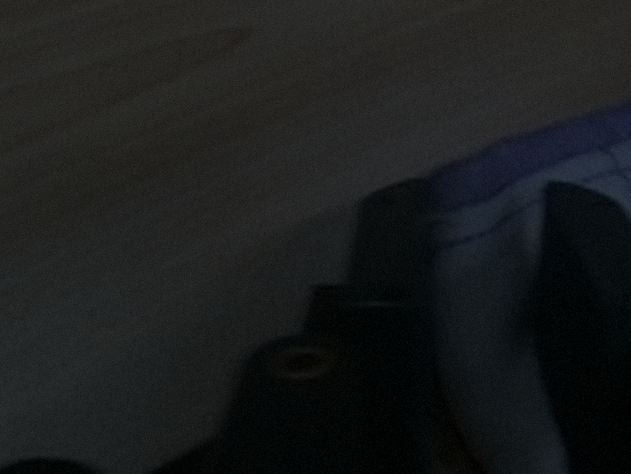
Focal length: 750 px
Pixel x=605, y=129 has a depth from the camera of 0.11 metres.
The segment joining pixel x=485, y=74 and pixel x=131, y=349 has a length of 0.07 metres.
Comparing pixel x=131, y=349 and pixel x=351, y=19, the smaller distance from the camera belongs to pixel x=131, y=349.
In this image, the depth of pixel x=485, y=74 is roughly 0.13 metres.
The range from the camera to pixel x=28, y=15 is 0.13 metres.
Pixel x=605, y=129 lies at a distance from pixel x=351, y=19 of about 0.05 metres.
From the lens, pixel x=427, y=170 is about 0.12 metres away.
